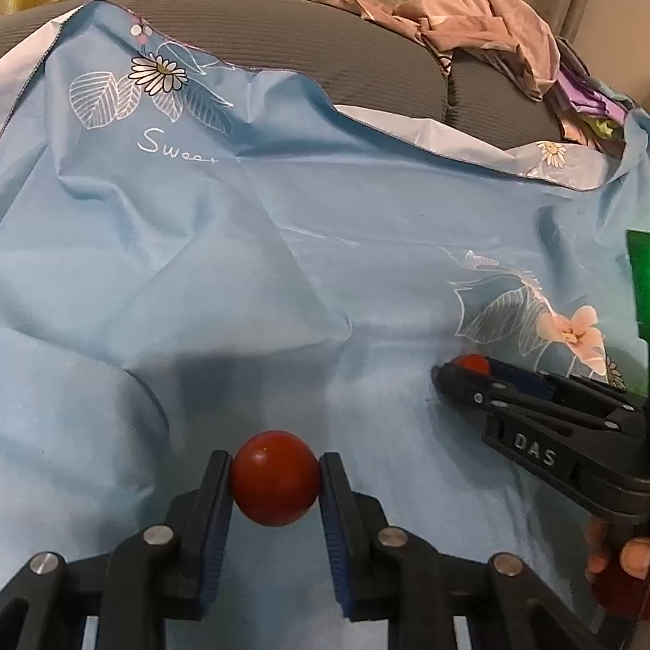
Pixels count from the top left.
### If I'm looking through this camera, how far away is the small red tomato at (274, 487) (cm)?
11.0 cm.

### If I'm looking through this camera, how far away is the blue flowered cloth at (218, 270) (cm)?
18.8 cm.

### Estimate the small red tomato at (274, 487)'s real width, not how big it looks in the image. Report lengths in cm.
2.9 cm.

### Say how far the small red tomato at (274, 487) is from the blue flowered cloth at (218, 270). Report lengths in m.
0.118 m.

